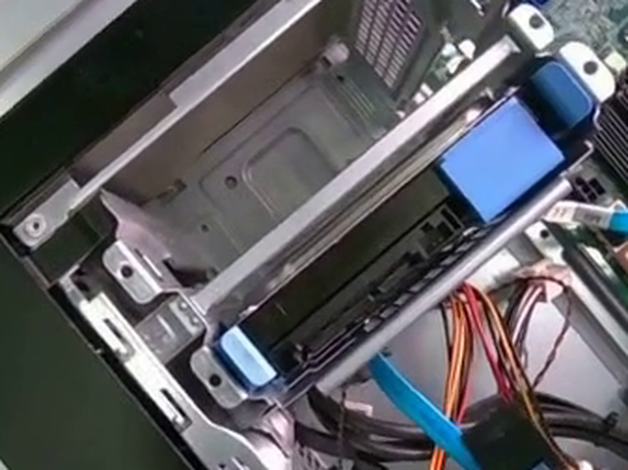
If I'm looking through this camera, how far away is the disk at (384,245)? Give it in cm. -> 19.7 cm
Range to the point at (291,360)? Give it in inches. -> 7.6 in
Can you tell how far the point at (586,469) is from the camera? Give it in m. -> 0.286 m
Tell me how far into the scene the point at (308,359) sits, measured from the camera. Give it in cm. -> 19.5 cm
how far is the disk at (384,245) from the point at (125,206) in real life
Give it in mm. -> 80 mm
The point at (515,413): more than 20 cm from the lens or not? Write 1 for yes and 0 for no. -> 0
